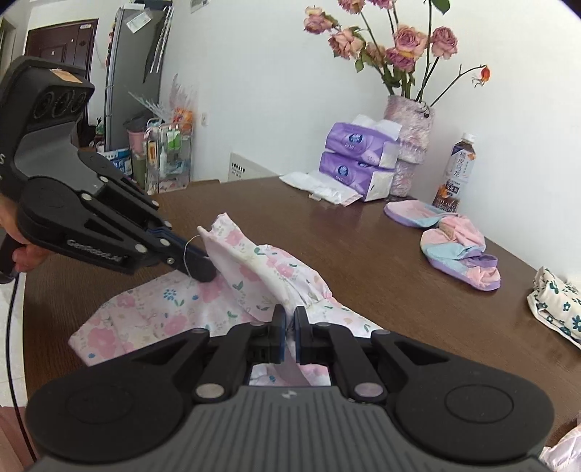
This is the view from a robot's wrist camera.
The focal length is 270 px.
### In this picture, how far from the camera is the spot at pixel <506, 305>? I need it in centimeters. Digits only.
30.6

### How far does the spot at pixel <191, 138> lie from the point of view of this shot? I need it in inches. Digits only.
65.1

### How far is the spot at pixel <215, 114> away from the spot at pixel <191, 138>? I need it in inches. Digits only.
14.0

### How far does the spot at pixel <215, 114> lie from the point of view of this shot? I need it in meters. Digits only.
1.396

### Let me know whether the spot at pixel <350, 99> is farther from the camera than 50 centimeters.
yes

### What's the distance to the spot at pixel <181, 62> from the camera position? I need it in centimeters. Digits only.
164.7

